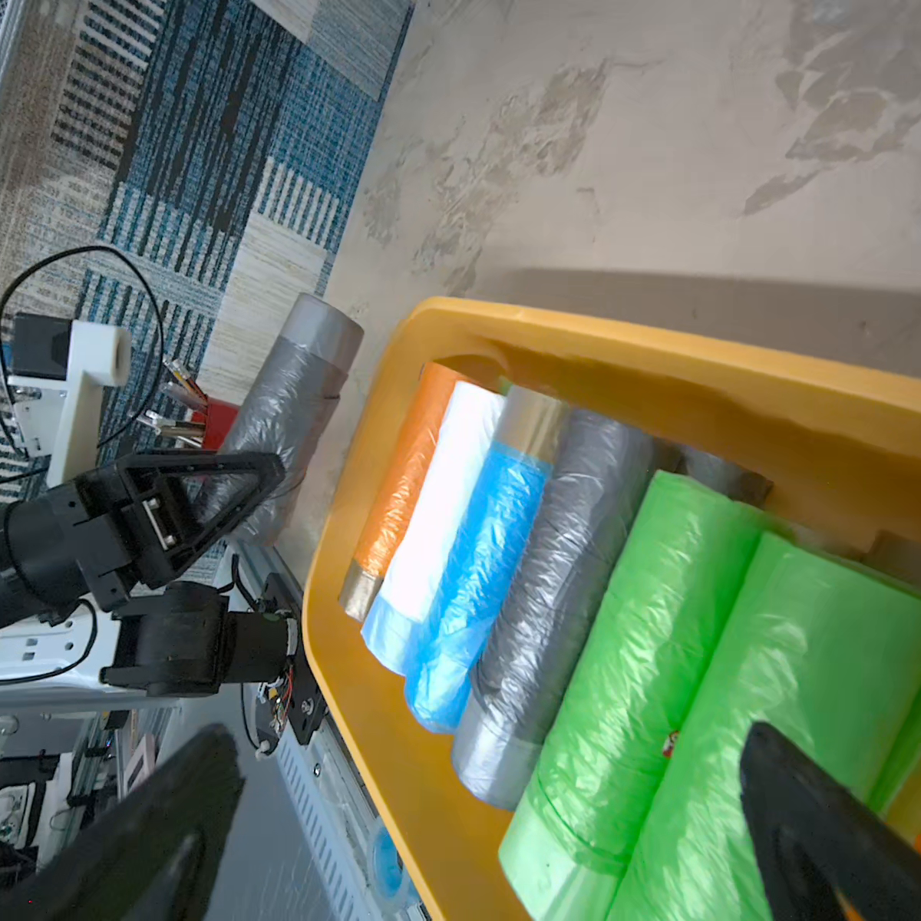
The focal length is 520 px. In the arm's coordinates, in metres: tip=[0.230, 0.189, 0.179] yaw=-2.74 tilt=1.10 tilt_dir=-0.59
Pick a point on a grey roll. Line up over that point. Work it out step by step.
Grey roll: at (292, 397)
Going straight down, the gripper lands at: (699, 727)
Gap right in the picture ~ -0.206 m
Gap up in the picture ~ 0.157 m
Picture right, in the arm's axes = (cos(yaw), sin(yaw)) = (cos(-2.74), sin(-2.74)) = (-0.920, -0.391)
Picture up, in the arm's axes = (-sin(yaw), cos(yaw)) = (0.391, -0.920)
Move = gap right * picture right + gap up * picture up = -0.206 * (-0.920, -0.391) + 0.157 * (0.391, -0.920) = (0.251, -0.064) m
Target = tip + move = (0.230, 0.189) + (0.251, -0.064) = (0.481, 0.125) m
Length of the move = sqrt(0.251**2 + (-0.064)**2) = 0.259 m
Lined up before the move (within 0.02 m)? 0.259 >= 0.02, so no
